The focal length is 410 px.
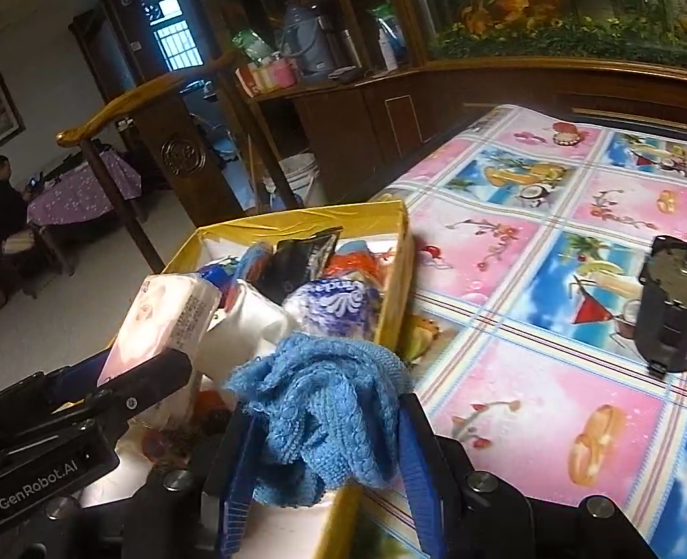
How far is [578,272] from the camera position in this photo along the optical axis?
28.9cm

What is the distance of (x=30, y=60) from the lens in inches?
123.33

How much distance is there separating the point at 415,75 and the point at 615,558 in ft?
5.156

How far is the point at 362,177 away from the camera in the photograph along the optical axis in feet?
5.707

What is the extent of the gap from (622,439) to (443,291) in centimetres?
18.1

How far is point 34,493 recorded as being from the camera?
3.58 inches

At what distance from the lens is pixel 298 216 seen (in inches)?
15.60

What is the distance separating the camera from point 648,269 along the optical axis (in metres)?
0.192

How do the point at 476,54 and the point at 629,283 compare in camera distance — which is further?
the point at 476,54

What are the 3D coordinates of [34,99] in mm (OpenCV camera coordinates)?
(-3516, -2143, 3326)

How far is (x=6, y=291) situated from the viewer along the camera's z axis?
311.8cm

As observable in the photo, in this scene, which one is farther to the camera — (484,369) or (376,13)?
(376,13)

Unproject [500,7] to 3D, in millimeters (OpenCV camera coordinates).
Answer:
(525, -900, 1052)

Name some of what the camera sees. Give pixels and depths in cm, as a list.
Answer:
- bunched blue cloth [324, 403]: 10.5 cm
- patterned worktop [562, 369]: 22.7 cm

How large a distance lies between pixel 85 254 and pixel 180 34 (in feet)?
7.958

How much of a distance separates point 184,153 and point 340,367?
0.878m

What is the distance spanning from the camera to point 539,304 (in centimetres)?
27.6

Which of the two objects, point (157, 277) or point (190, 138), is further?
point (190, 138)
